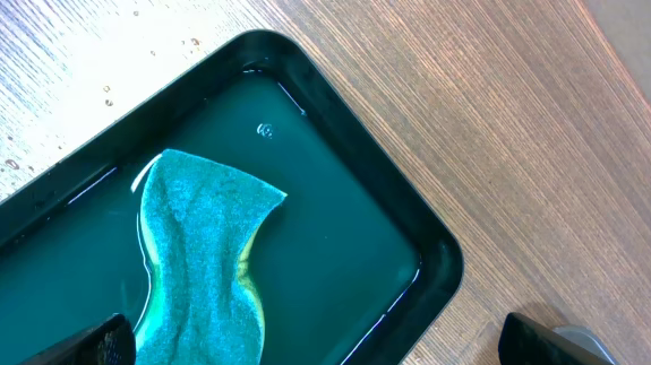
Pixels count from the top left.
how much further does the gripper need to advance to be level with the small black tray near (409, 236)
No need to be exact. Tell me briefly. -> 14 centimetres.
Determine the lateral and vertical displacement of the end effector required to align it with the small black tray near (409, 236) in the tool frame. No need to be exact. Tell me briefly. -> Go 6 centimetres to the right and 5 centimetres down.
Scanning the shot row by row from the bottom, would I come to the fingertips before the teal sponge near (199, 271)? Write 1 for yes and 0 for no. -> 1.
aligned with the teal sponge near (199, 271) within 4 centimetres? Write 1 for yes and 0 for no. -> 0
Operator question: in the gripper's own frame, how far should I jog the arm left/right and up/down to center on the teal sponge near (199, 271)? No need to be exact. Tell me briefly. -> It's 6 centimetres to the left and 3 centimetres down.
